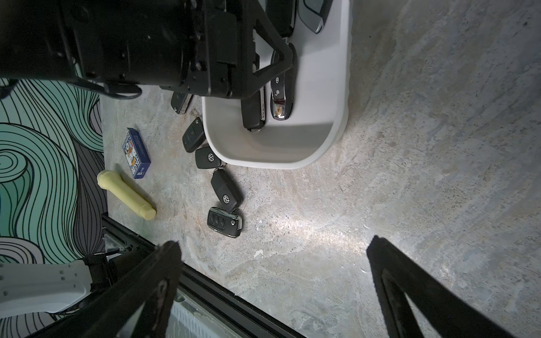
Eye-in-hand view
What's the left-right and up-down distance between where the gripper is pointing and the car key at pixel (279, 96)? Round it. right: 1 cm / up: 6 cm
How far apart are the fingertips and the white box at pixel (343, 88)? Round it. 13 cm
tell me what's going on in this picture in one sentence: a robot arm reaches over a white container with dark items in it, while several black car keys, a small blue box and a pale yellow object lie on the surface nearby.
Question for the scene: gripper goes 27 cm ahead in its facing direction — is the car key at pixel (279, 96) still beyond it? nope
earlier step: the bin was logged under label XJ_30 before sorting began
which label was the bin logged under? label XJ_30
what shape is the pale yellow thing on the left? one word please cylindrical
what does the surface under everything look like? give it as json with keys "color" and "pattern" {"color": "grey", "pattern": "mottled, stone-like"}
